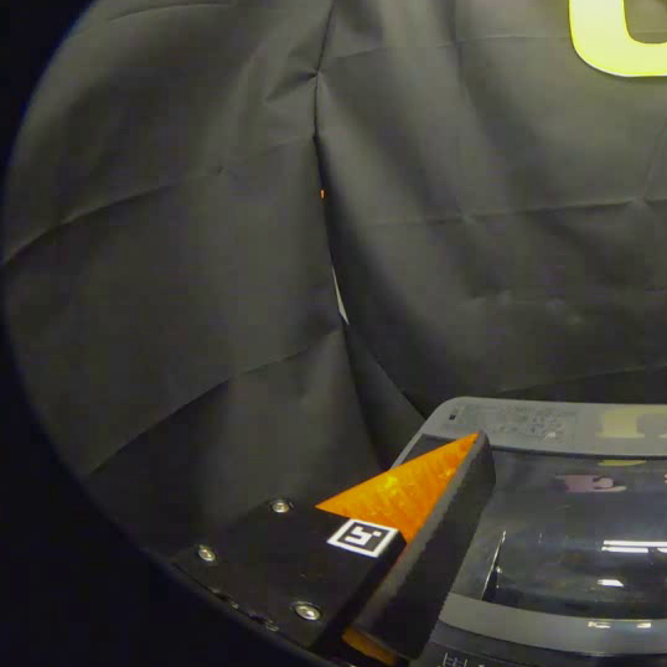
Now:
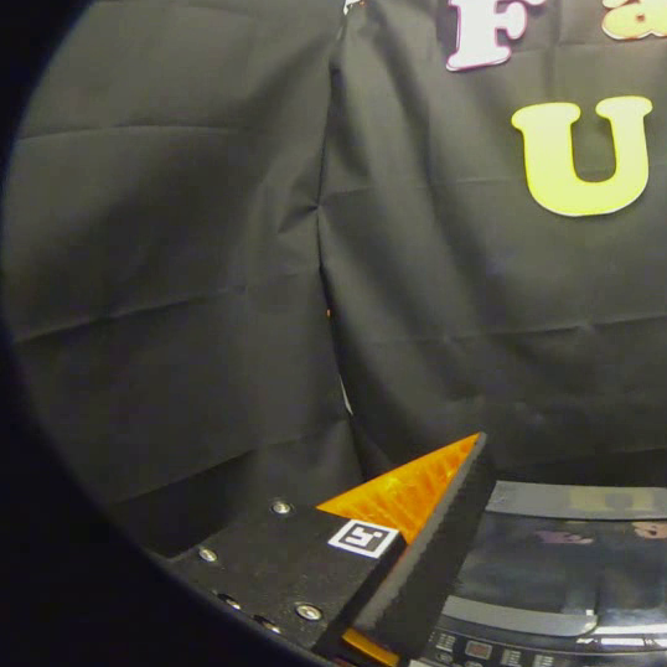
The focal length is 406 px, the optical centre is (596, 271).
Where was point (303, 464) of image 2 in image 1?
[287, 392]
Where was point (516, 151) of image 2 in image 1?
[559, 10]
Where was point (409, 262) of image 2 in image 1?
[426, 128]
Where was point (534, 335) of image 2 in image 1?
[576, 215]
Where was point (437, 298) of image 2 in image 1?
[457, 170]
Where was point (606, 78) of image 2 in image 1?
out of view
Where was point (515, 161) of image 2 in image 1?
[557, 20]
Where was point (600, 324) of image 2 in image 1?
[655, 204]
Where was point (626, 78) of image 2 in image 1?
out of view
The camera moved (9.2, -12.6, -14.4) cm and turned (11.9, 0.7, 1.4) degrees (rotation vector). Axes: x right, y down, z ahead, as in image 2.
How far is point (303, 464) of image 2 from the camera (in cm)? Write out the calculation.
Same point in image 1: (287, 392)
Lens distortion: too large to triangulate
Depth ~ 59.8 cm
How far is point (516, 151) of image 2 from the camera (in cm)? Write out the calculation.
Same point in image 1: (559, 10)
Lens distortion: too large to triangulate
Depth ~ 89.7 cm
